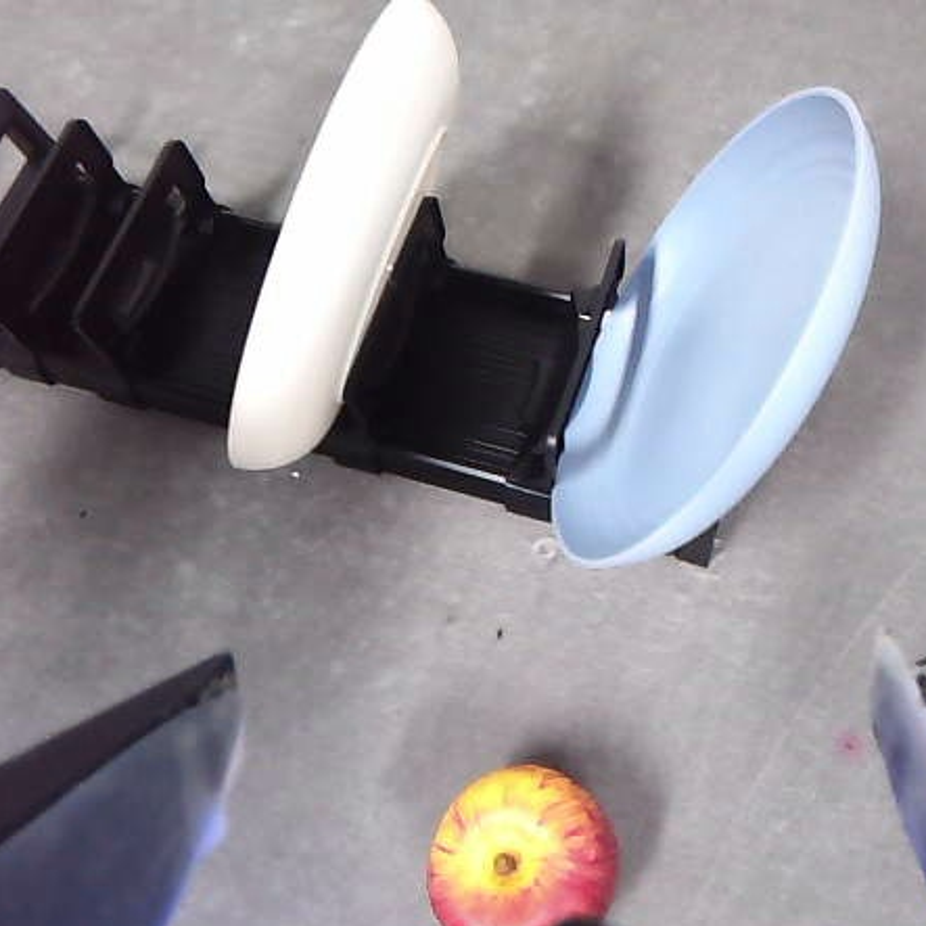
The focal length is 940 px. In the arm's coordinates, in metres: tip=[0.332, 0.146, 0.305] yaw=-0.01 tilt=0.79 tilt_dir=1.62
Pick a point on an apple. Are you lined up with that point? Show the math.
Apple: pixel (523, 864)
Where the gripper would land if lowered vertically: (595, 840)
Error right in the image ≈ -0.025 m
Error up in the image ≈ -0.012 m
Image right, in the arm's axes = (cos(yaw), sin(yaw)) = (cos(-0.01), sin(-0.01)) = (1.000, -0.010)
Image up, in the arm's axes = (-sin(yaw), cos(yaw)) = (0.010, 1.000)
Move = error right × image right + error up × image up = -0.025 × (1.000, -0.010) + (-0.012) × (0.010, 1.000) = (-0.025, -0.012) m
Goal = tip + move = (0.332, 0.146) + (-0.025, -0.012) = (0.307, 0.134) m
Distance to move = √((-0.025)² + (-0.012)²) = 0.028 m
Lined up (within 0.02 m)? 0.028 ≥ 0.02, so no
